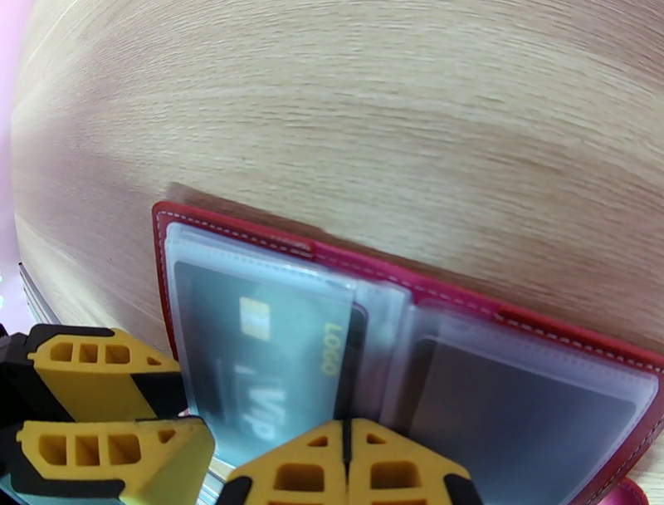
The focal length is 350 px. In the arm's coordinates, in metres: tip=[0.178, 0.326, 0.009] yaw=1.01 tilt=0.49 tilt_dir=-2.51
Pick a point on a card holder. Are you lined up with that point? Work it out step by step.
Card holder: at (295, 332)
Where the gripper would land: (361, 422)
Gap right in the image ≈ -0.013 m
Gap up in the image ≈ 0.032 m
Image right, in the arm's axes = (cos(yaw), sin(yaw)) = (cos(1.01), sin(1.01)) = (0.532, 0.847)
Image up, in the arm's axes = (-sin(yaw), cos(yaw)) = (-0.847, 0.532)
Move = gap right × image right + gap up × image up = -0.013 × (0.532, 0.847) + 0.032 × (-0.847, 0.532) = (-0.034, 0.006) m
New position = tip + move = (0.178, 0.326) + (-0.034, 0.006) = (0.144, 0.332) m
Length of the move = √((-0.034)² + 0.006²) = 0.035 m
Lined up (within 0.02 m)? 0.035 ≥ 0.02, so no
